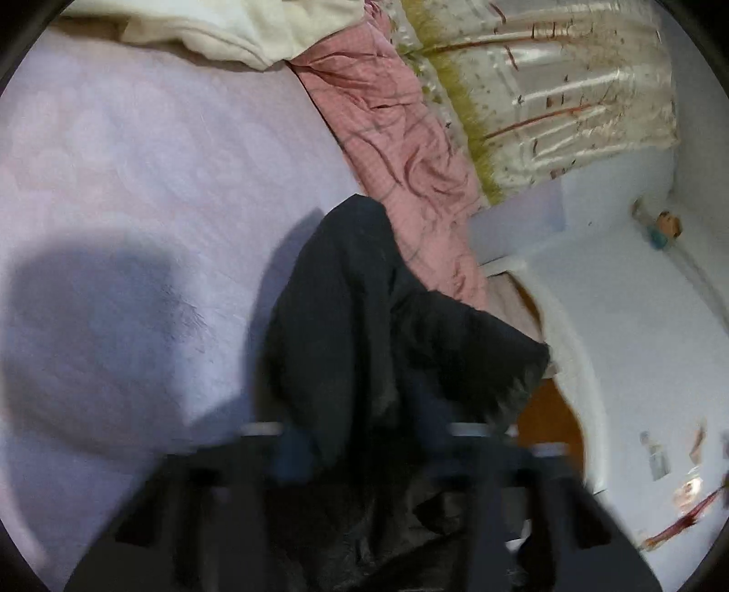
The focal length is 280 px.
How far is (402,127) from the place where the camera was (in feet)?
1.573

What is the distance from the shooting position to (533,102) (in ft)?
2.451

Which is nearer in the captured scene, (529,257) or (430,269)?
(430,269)

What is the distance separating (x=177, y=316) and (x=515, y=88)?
1.254m

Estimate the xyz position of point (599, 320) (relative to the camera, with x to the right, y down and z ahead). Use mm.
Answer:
(1232, 86, 1068)

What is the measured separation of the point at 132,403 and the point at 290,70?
0.512 metres

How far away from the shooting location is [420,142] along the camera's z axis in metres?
0.555

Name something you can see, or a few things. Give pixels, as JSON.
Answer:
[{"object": "bed", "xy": [136, 159]}]

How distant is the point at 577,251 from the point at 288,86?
70.57 inches

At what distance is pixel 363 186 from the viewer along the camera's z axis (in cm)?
44.4

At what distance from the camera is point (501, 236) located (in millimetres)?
1439

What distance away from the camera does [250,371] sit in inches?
4.87

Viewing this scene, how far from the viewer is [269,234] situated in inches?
6.93

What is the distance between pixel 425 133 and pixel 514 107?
628 millimetres

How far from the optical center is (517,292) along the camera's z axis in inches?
52.49

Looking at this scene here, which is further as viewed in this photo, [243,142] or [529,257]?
[529,257]

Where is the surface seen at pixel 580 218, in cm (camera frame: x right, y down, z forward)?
(135.4, -53.2, 129.1)

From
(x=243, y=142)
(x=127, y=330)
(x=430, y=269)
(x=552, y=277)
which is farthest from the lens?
(x=552, y=277)
